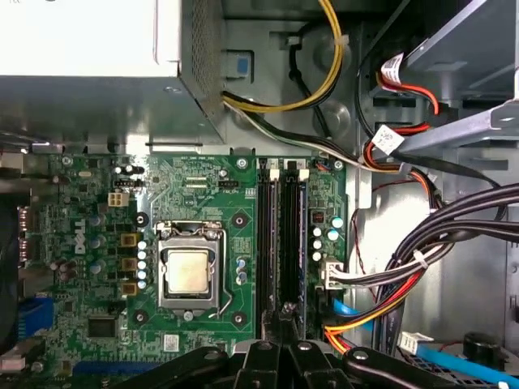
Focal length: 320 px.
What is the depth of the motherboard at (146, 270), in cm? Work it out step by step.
Actual size ≈ 20.8 cm
Opposite edges: (41, 270), (318, 270)
Apparent size = 318 - 41 = 277 px
Distance = focal length · actual size / apparent size = 320 · 20.8 / 277 = 24.0 cm
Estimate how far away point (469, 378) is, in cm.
19.8
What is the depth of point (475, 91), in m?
0.229
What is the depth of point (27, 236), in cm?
24.2
